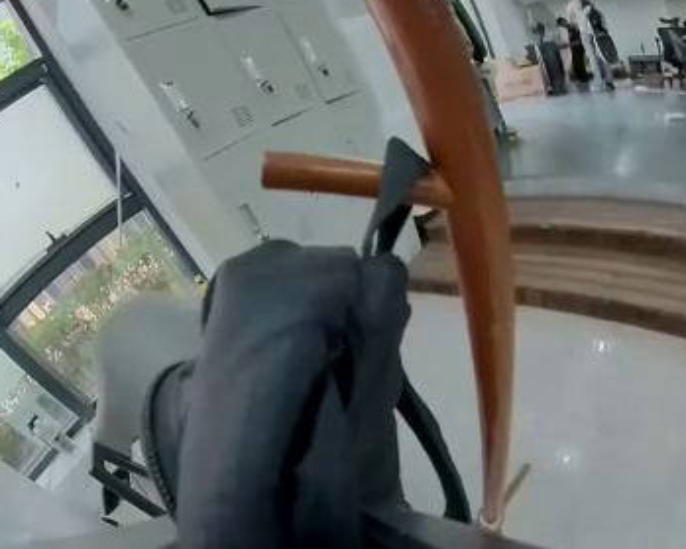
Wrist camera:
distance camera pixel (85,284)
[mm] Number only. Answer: 1126
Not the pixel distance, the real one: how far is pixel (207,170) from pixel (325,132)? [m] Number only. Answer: 0.513
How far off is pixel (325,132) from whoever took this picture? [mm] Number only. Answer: 1166
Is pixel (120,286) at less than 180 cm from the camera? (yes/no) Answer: Yes.
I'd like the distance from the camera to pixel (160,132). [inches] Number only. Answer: 32.6
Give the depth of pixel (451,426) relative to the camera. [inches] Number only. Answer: 35.4
